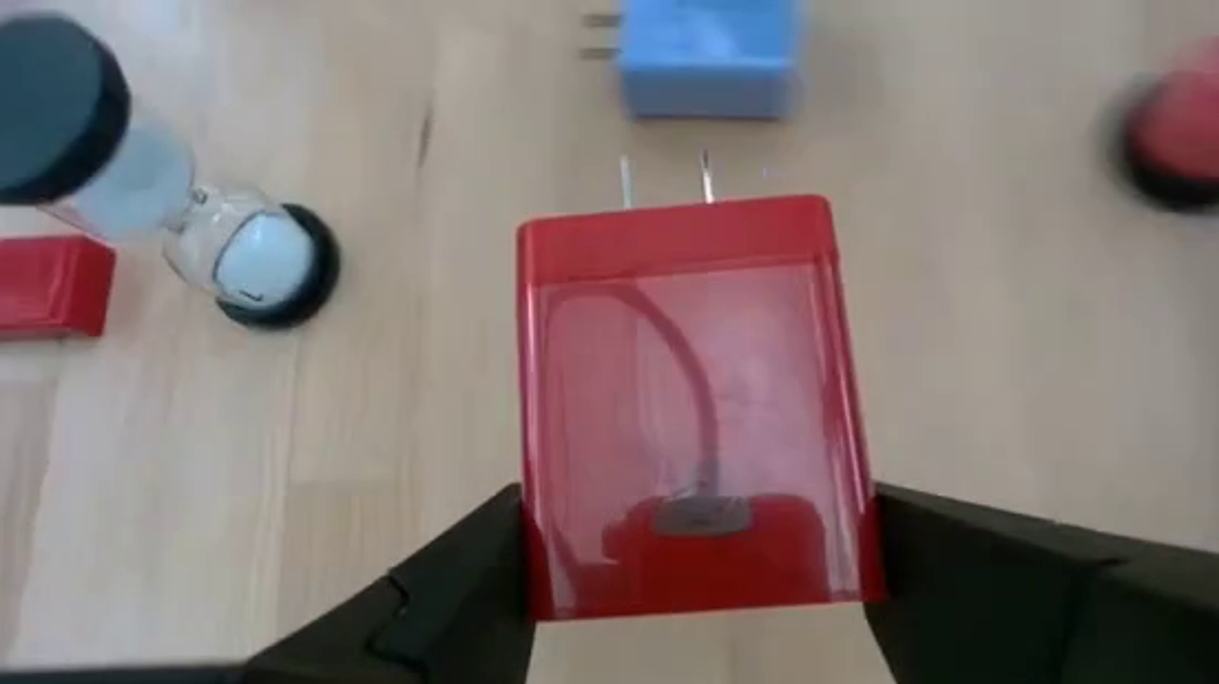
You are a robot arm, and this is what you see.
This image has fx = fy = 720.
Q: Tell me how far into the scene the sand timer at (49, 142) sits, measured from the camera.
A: About 15.9 cm from the camera.
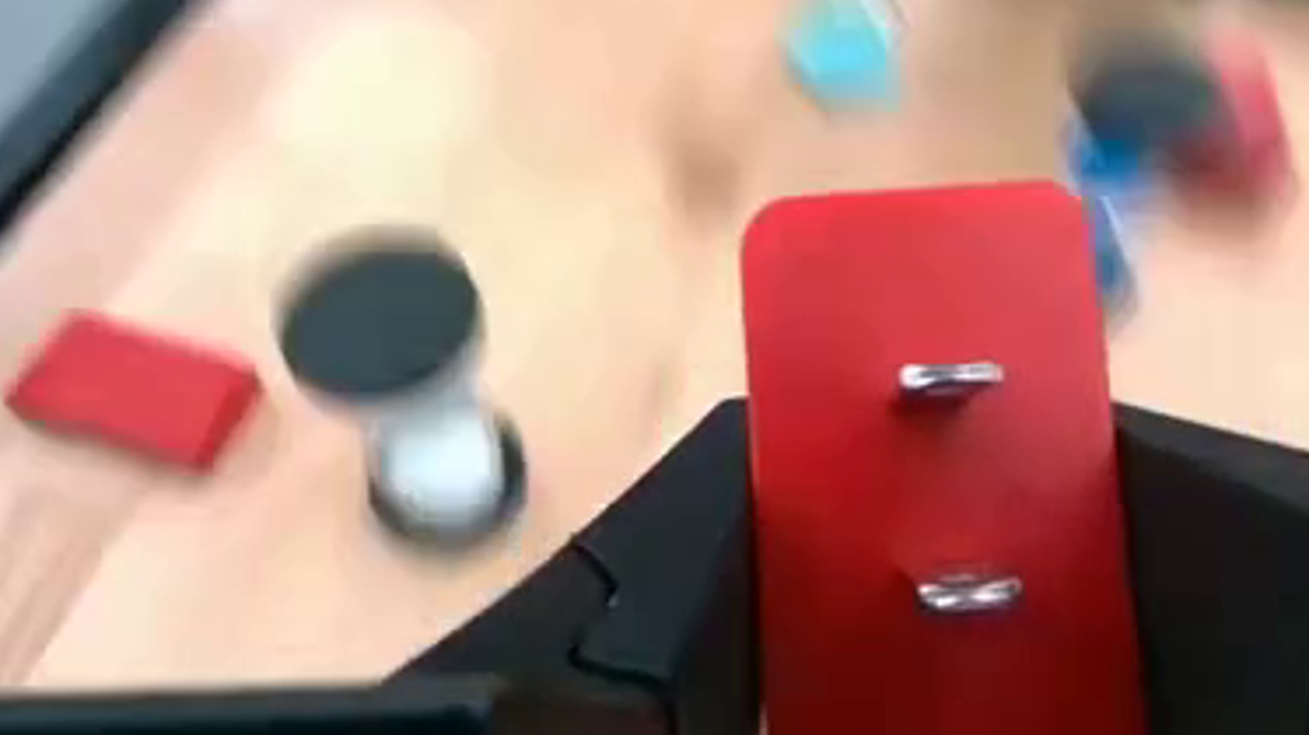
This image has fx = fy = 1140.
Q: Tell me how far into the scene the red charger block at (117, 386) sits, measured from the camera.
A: About 34.2 cm from the camera.
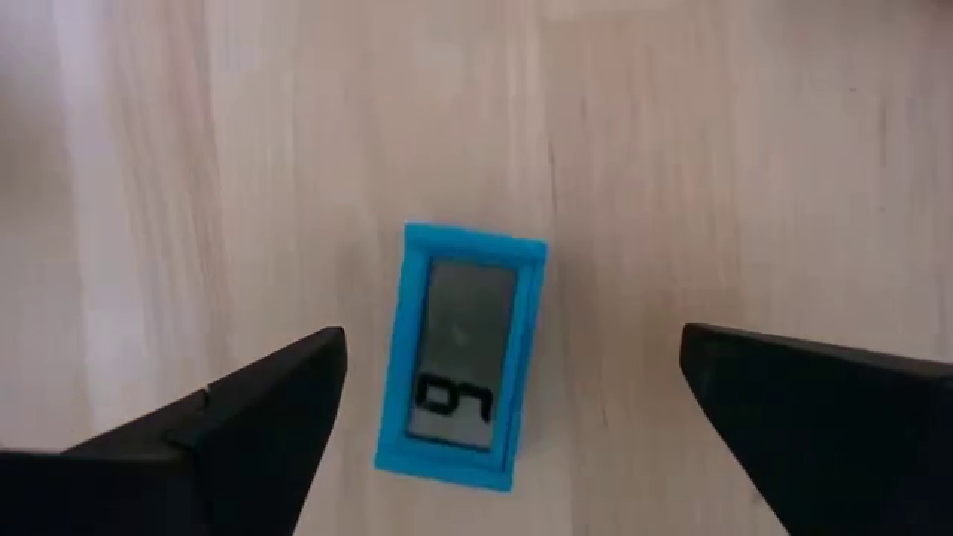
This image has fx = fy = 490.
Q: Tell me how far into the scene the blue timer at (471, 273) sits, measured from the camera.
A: About 12.3 cm from the camera.
